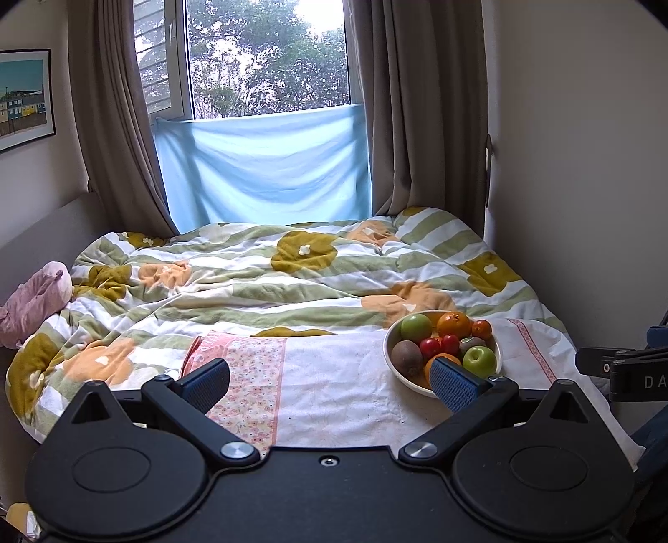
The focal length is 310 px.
- How far back from the lens is pixel (560, 370) in cm?
- about 42.2 centimetres
- Next, the distance between pixel (195, 41) and pixel (544, 207). I need it in cm.
- about 189.0 centimetres
- How far does pixel (126, 175) sit from pixel (150, 104) in cm?
- about 44.5 centimetres
- Checking: how far is pixel (560, 370) from pixel (338, 318) in cm?
- about 59.2 centimetres
